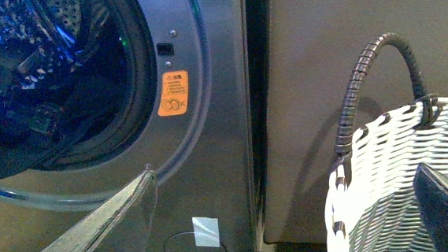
TCP delta to the basket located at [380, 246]:
158 mm right, then 293 mm down, then 182 mm forward.
L/R of the dark handle w.r.t. gripper:
Right.
fingertip plane to the dark handle:
164 mm.
